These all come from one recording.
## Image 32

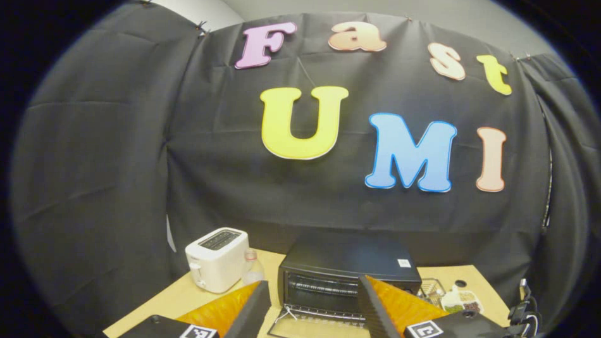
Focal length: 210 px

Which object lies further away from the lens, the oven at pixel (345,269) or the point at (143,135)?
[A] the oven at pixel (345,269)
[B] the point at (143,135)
[B] the point at (143,135)
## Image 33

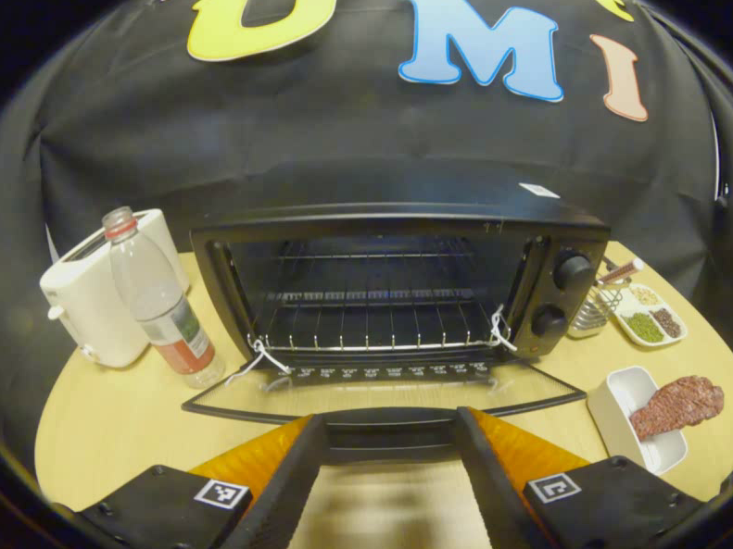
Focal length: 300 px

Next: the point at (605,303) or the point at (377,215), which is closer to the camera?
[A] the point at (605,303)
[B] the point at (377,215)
[B] the point at (377,215)
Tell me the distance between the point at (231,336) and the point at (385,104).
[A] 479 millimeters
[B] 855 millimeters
[A] 479 millimeters
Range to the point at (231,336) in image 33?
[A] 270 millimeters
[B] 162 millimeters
[A] 270 millimeters
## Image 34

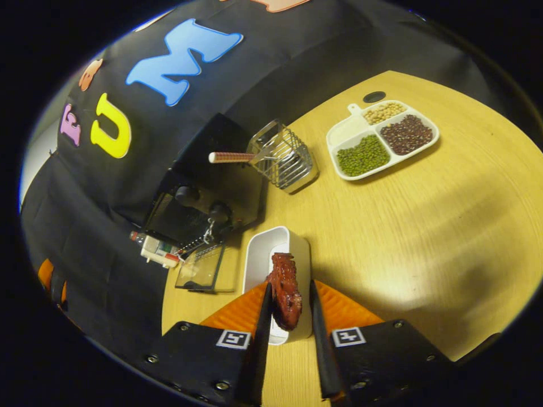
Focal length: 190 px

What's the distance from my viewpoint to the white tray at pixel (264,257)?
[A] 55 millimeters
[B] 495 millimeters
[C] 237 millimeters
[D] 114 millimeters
[C] 237 millimeters
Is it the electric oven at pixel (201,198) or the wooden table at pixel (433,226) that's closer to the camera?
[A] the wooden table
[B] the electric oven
[A] the wooden table
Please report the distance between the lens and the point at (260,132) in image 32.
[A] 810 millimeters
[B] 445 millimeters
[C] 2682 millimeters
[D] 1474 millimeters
[A] 810 millimeters
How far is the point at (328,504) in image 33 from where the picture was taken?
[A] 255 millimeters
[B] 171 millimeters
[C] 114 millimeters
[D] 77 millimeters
[B] 171 millimeters
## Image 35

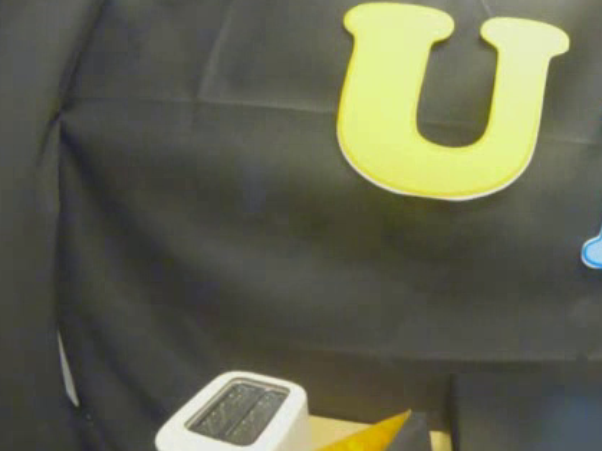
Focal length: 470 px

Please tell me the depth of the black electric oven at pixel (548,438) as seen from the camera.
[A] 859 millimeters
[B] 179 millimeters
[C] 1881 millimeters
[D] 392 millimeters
[D] 392 millimeters
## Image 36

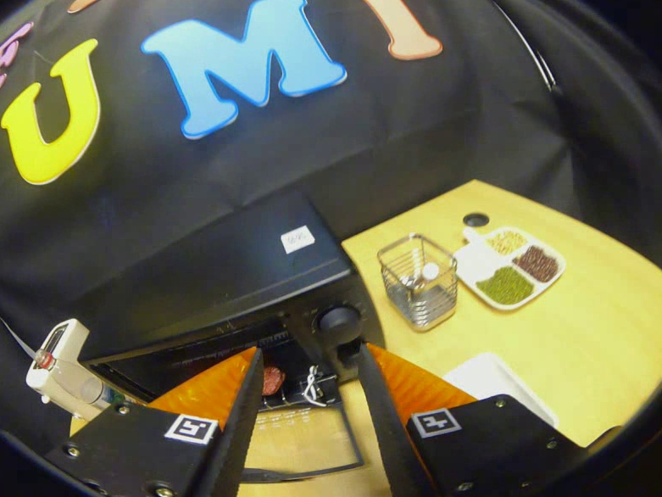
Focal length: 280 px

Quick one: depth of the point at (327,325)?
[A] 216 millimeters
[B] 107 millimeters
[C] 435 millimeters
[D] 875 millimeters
[A] 216 millimeters
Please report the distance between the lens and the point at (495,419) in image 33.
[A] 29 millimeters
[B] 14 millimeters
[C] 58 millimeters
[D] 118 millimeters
[D] 118 millimeters
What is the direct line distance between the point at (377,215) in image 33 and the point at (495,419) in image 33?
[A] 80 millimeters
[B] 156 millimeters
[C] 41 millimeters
[B] 156 millimeters
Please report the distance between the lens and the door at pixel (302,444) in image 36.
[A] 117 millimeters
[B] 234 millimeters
[B] 234 millimeters
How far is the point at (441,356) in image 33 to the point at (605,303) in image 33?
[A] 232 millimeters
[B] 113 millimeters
[A] 232 millimeters
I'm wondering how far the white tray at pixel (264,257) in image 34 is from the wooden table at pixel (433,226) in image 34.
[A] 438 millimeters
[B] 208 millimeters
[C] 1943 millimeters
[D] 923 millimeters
[B] 208 millimeters
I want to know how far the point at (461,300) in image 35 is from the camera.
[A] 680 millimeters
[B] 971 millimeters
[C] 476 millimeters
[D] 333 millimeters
[A] 680 millimeters
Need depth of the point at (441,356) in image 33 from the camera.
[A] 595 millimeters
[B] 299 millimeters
[B] 299 millimeters
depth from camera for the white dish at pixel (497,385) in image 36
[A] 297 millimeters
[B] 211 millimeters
[B] 211 millimeters
